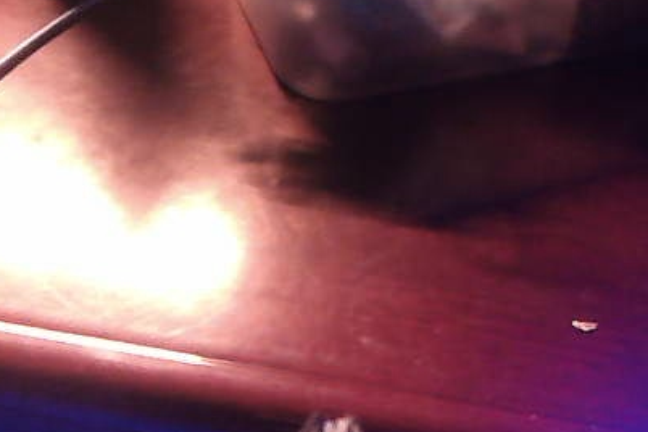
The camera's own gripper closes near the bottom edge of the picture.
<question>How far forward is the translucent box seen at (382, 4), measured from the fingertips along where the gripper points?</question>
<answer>Estimated 227 mm.</answer>
